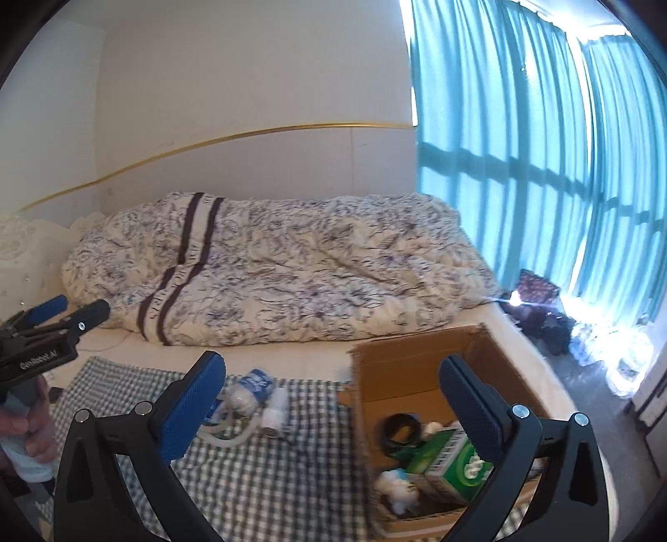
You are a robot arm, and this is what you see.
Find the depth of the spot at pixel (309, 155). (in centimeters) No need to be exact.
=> 113 cm
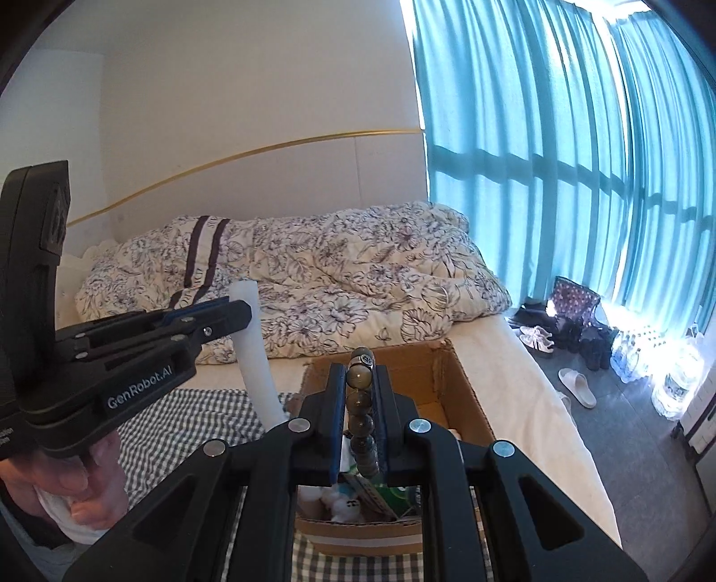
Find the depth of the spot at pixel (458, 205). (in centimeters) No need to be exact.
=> 130 cm
